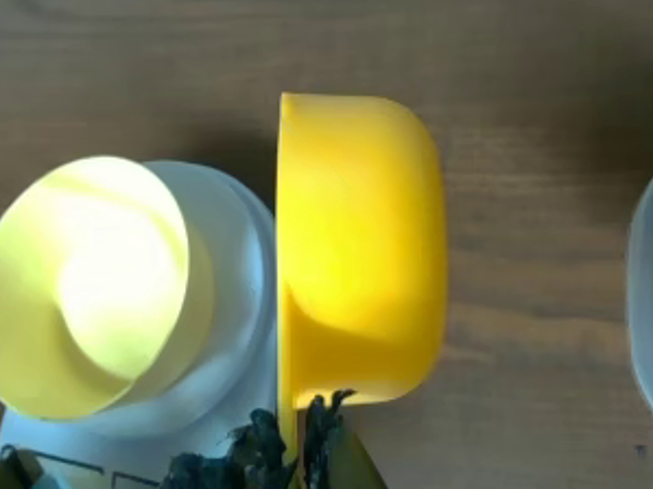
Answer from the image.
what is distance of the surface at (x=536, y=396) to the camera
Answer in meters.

roughly 0.306 m

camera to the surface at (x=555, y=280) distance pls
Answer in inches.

roughly 12.5 in

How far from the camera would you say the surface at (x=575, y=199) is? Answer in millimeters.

roughly 326 mm

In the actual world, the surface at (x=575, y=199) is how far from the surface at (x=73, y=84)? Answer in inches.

roughly 12.8 in

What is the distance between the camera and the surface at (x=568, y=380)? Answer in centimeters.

roughly 30.4 cm

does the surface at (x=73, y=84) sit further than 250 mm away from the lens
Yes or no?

yes

